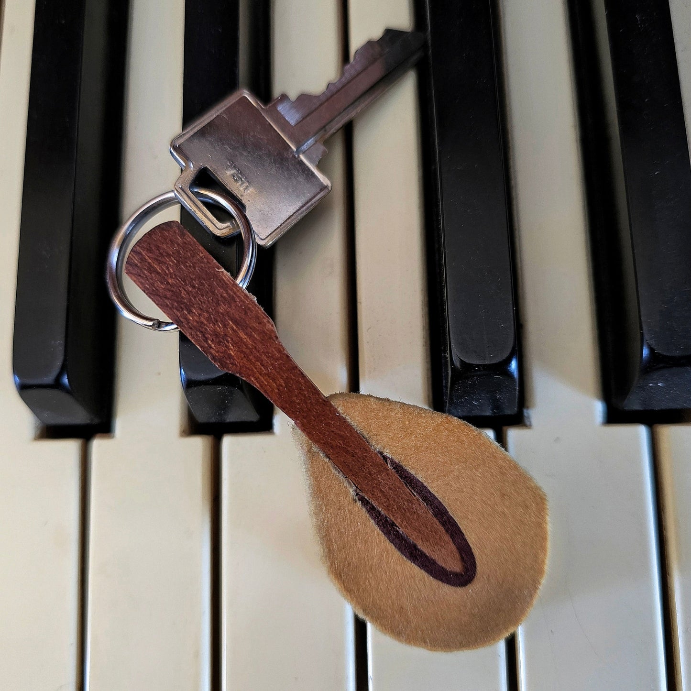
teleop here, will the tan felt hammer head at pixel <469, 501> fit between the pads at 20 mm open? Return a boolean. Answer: False
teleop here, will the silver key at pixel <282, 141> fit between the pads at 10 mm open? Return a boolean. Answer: False
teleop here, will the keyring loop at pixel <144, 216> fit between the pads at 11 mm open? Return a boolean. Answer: False
